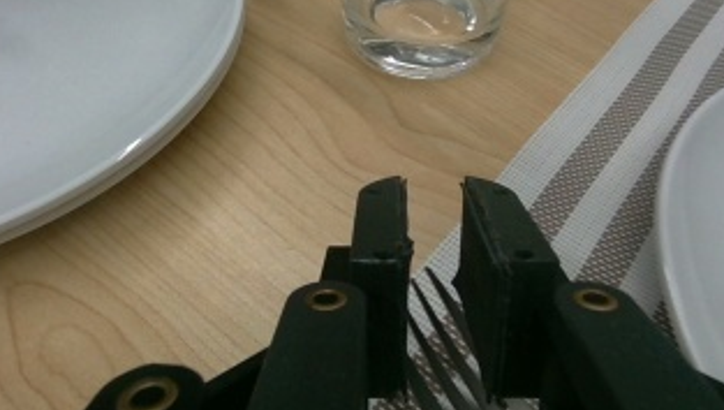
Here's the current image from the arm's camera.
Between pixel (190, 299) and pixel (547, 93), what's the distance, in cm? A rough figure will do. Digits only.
14

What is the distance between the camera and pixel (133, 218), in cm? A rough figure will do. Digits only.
16

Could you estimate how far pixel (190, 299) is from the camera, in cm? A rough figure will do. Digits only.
14

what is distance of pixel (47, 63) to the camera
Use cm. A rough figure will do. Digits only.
19

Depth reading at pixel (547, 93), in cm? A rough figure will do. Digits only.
19

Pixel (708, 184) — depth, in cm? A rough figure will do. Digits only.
15

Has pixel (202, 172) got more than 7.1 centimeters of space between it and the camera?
yes

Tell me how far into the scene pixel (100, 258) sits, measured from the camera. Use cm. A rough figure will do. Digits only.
15

